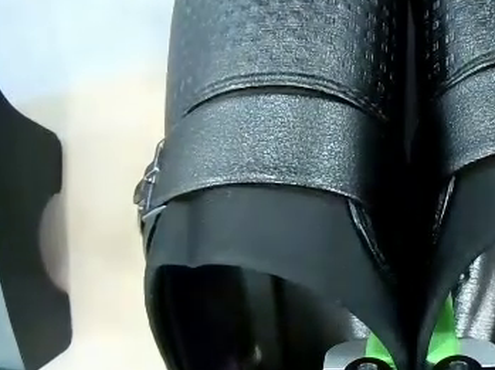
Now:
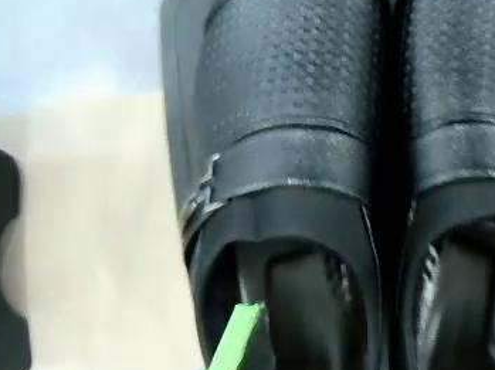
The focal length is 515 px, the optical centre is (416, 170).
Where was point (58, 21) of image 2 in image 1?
[96, 15]
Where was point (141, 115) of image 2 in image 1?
hidden
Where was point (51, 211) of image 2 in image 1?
[91, 188]
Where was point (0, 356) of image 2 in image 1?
[37, 333]
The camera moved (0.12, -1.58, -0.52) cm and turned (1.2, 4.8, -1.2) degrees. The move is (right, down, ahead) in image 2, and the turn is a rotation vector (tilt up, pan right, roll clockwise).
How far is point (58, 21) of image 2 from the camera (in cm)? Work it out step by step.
In image 1: (96, 15)
Lens distortion: too large to triangulate
Estimated depth ≈ 107.6 cm
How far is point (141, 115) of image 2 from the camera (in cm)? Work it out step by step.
In image 1: hidden, so can't triangulate
Estimated depth ≈ 33.3 cm
